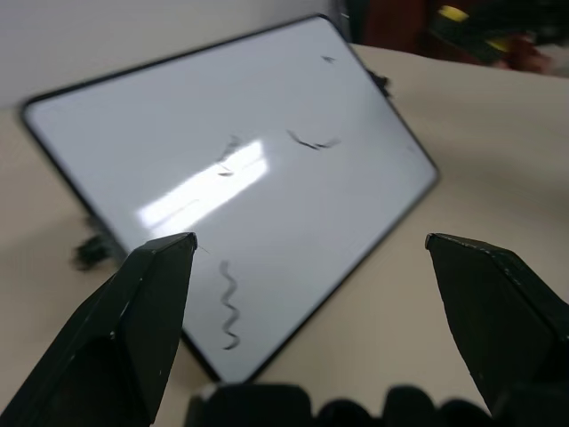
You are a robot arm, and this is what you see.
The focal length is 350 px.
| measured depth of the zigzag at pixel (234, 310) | 20.2 cm |
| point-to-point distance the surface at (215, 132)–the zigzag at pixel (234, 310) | 11.7 cm |
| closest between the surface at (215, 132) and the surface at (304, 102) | The surface at (215, 132) |
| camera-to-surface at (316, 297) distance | 22.8 cm |
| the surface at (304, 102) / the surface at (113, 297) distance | 24.9 cm |
